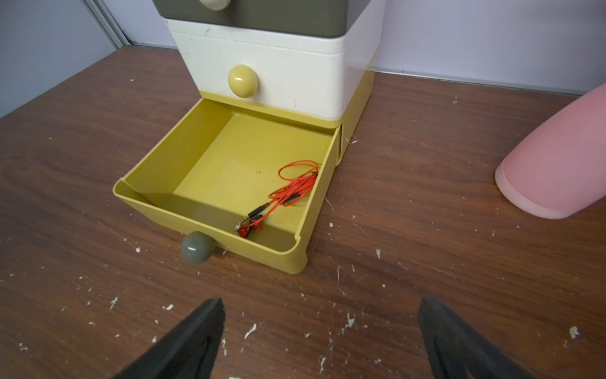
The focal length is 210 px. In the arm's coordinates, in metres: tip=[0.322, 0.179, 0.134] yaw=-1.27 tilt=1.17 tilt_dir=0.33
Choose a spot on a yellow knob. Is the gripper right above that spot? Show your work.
Yellow knob: at (243, 81)
Going straight down, the gripper lands at: (322, 346)
Gap right in the image ≈ -0.071 m
Gap up in the image ≈ 0.192 m
Image right, in the arm's axes = (cos(yaw), sin(yaw)) = (cos(-1.27), sin(-1.27)) = (0.296, -0.955)
Image up, in the arm's axes = (-sin(yaw), cos(yaw)) = (0.955, 0.296)
Move = gap right * image right + gap up * image up = -0.071 * (0.296, -0.955) + 0.192 * (0.955, 0.296) = (0.162, 0.125) m
New position = tip + move = (0.322, 0.179) + (0.162, 0.125) = (0.484, 0.304) m
Length of the move = sqrt(0.162^2 + 0.125^2) = 0.205 m
Lined up (within 0.02 m)? 0.205 >= 0.02, so no
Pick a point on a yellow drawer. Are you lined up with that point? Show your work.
Yellow drawer: at (207, 175)
Going straight down, the gripper lands at: (322, 346)
Gap right in the image ≈ -0.154 m
Gap up in the image ≈ 0.179 m
Image right, in the arm's axes = (cos(yaw), sin(yaw)) = (cos(-1.27), sin(-1.27)) = (0.296, -0.955)
Image up, in the arm's axes = (-sin(yaw), cos(yaw)) = (0.955, 0.296)
Move = gap right * image right + gap up * image up = -0.154 * (0.296, -0.955) + 0.179 * (0.955, 0.296) = (0.125, 0.200) m
New position = tip + move = (0.322, 0.179) + (0.125, 0.200) = (0.447, 0.379) m
Length of the move = sqrt(0.125^2 + 0.200^2) = 0.236 m
Lined up (within 0.02 m)? 0.236 >= 0.02, so no
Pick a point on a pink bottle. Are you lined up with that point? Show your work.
Pink bottle: at (550, 177)
Going straight down, the gripper lands at: (322, 346)
Gap right in the image ≈ 0.230 m
Gap up in the image ≈ 0.124 m
Image right, in the arm's axes = (cos(yaw), sin(yaw)) = (cos(-1.27), sin(-1.27)) = (0.296, -0.955)
Image up, in the arm's axes = (-sin(yaw), cos(yaw)) = (0.955, 0.296)
Move = gap right * image right + gap up * image up = 0.230 * (0.296, -0.955) + 0.124 * (0.955, 0.296) = (0.186, -0.183) m
New position = tip + move = (0.322, 0.179) + (0.186, -0.183) = (0.508, -0.004) m
Length of the move = sqrt(0.186^2 + (-0.183)^2) = 0.261 m
Lined up (within 0.02 m)? 0.261 >= 0.02, so no
